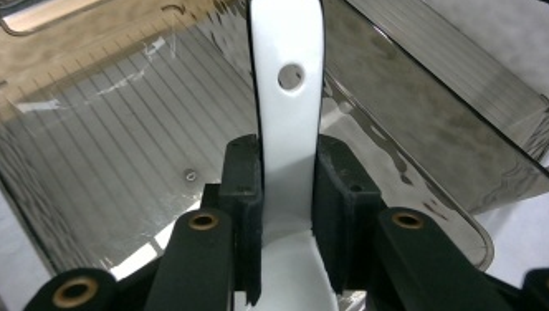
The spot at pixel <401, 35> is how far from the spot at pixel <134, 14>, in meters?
Around 0.222 m.
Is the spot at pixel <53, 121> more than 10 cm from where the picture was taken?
yes
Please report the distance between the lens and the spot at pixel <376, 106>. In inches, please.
Close to 9.9 in.
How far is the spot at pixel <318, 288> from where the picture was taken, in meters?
Estimated at 0.090 m.
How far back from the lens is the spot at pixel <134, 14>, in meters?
Estimated at 0.250 m.
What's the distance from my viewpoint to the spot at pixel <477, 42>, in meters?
It's roughly 0.326 m from the lens.
